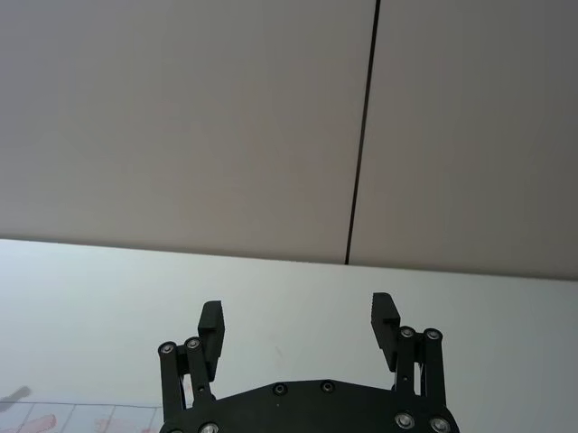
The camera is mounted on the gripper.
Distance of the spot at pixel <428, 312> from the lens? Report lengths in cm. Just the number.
37.7

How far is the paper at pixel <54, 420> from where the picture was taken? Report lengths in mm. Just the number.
281

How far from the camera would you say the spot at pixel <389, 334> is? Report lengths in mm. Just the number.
152

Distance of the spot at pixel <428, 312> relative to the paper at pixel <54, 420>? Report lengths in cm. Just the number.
35.4

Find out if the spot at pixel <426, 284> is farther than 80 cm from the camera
No

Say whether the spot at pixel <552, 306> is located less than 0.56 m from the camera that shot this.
Yes

